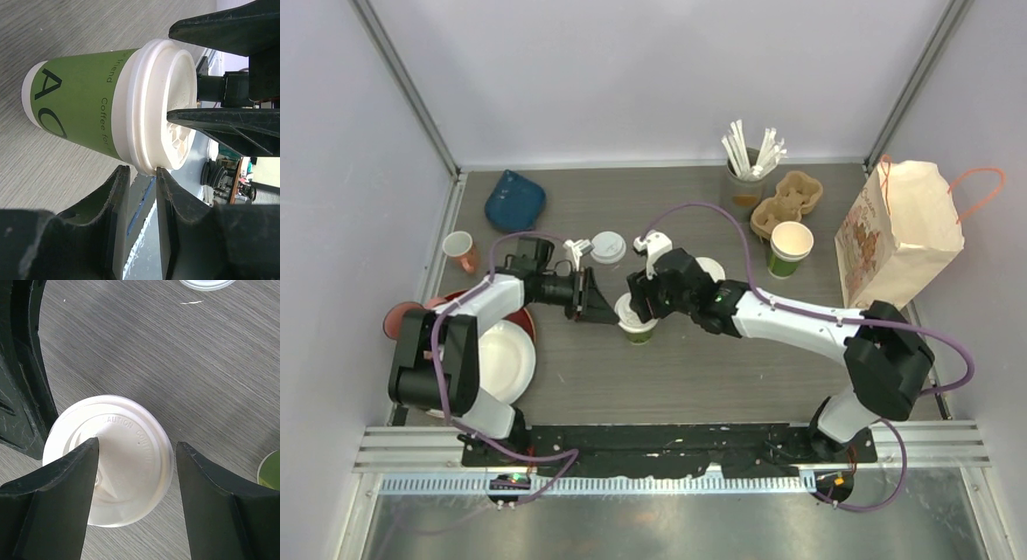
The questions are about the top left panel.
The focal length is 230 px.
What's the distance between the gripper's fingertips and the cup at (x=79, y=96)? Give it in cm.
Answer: roughly 6.0 centimeters
